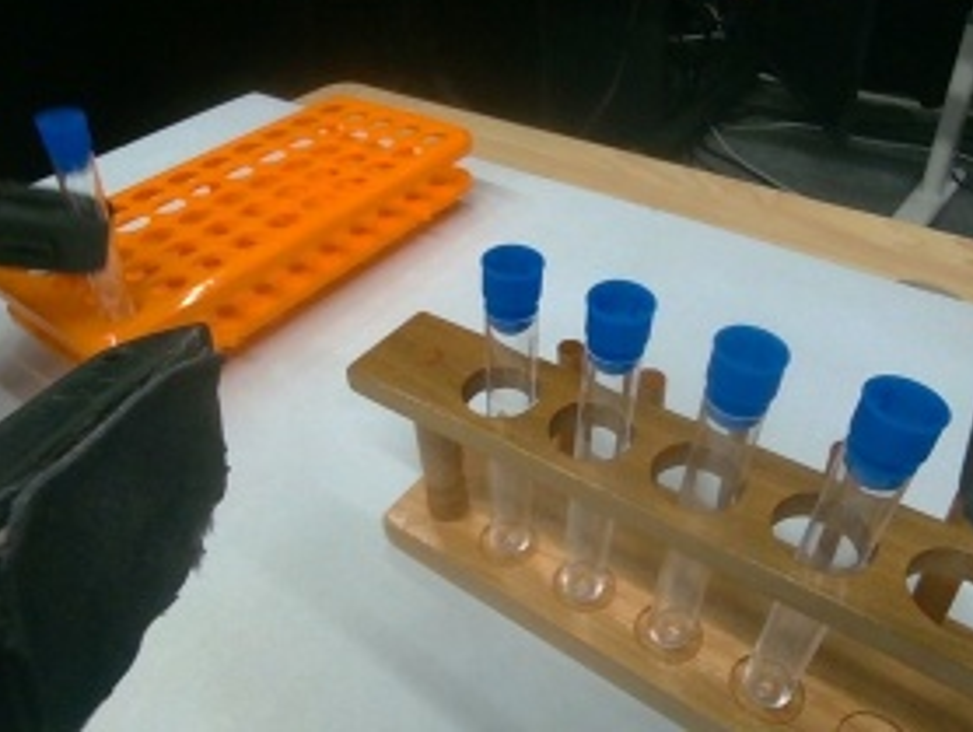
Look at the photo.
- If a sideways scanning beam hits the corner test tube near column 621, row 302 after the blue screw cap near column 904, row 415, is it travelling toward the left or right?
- Left
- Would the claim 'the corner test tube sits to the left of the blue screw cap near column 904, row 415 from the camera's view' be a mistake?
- No
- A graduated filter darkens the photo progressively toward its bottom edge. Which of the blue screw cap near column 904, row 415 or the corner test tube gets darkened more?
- The blue screw cap
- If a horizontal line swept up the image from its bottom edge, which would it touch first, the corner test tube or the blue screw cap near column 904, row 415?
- The blue screw cap
